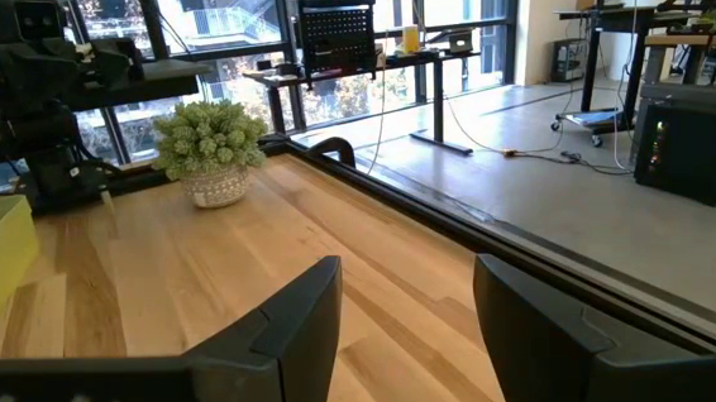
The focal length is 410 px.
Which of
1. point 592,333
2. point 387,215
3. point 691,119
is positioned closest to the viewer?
point 592,333

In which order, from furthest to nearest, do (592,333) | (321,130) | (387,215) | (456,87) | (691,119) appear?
(456,87) → (321,130) → (691,119) → (387,215) → (592,333)

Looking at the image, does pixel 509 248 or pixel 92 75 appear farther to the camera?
pixel 92 75

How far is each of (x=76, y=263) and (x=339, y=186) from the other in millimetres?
324

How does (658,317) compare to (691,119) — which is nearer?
(658,317)

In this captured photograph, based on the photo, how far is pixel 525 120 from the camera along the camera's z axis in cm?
377.5

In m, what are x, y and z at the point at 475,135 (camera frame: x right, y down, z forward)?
(0.996, -0.554, 3.466)

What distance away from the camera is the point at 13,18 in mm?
474

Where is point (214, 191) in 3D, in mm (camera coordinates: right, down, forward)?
(-188, -12, 543)

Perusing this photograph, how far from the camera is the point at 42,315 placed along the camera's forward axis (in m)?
0.37

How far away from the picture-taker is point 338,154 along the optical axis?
70.6 cm

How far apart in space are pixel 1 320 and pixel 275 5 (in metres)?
3.35

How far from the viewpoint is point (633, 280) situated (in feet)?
5.41

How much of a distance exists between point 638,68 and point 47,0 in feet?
11.51

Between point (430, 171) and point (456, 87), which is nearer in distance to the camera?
point (430, 171)

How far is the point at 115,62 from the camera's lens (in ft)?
1.65

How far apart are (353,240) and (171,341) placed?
19.7 centimetres

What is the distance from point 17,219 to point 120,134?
271.5 cm

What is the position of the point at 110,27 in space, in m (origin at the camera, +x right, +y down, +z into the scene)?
(-1.579, -1.112, 2.653)

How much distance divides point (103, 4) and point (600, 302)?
3184 millimetres

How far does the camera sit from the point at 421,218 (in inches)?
19.03

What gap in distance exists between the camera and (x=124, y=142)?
283.7cm

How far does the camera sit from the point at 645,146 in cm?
245.0
